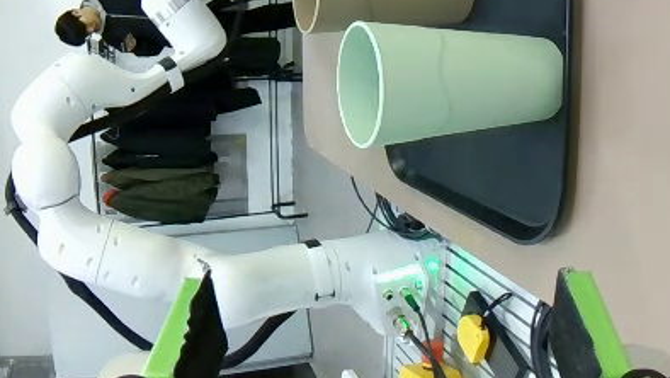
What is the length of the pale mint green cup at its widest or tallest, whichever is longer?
16.9 centimeters
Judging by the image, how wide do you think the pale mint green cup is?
7.0 centimeters
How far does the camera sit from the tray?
54.9 centimeters
